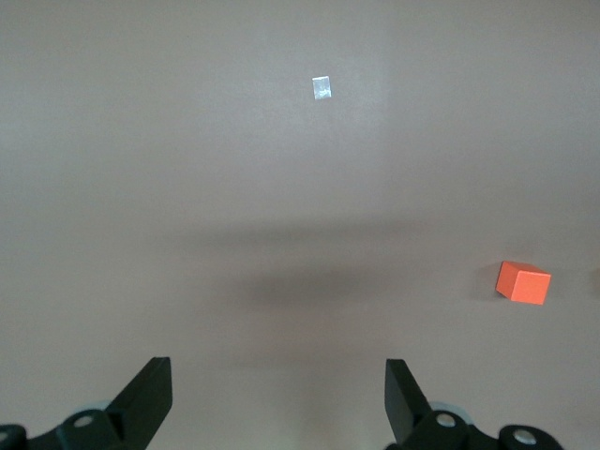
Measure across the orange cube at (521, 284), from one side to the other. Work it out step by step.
Physical size ≈ 5.9 cm
Edge pixels: (517, 301), (528, 264)
Apparent size = sqrt((528 - 517)^2 + (301 - 264)^2) = 39 px
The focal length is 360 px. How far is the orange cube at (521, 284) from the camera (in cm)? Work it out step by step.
Depth = focal length * physical size / apparent size = 360 * 5.9 / 39 = 54.5 cm
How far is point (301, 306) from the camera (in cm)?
59.4
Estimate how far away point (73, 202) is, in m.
0.563
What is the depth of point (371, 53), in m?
0.515
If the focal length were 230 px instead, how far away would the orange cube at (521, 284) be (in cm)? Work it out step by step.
Depth = focal length * physical size / apparent size = 230 * 5.9 / 39 = 34.8 cm
